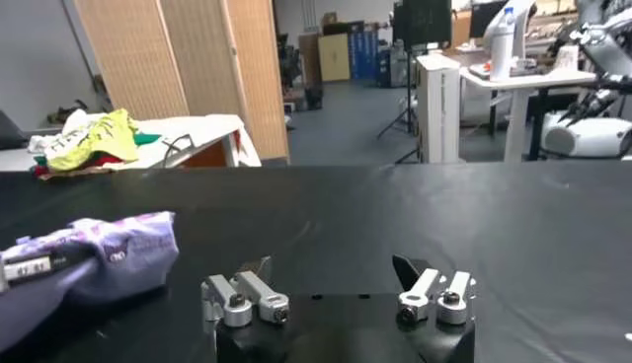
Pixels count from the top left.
In this image, the depth of the shirt at (109, 254) is roughly 31.1 centimetres.
Of point (335, 200) and point (605, 59), the one in front from the camera's view is point (335, 200).
Between point (32, 234) and point (544, 152), the object deeper in the scene is point (544, 152).
Of point (599, 177) and point (538, 288), the more remote from the camera is point (599, 177).
The image puts point (169, 184) at a depth of 68.9 centimetres.
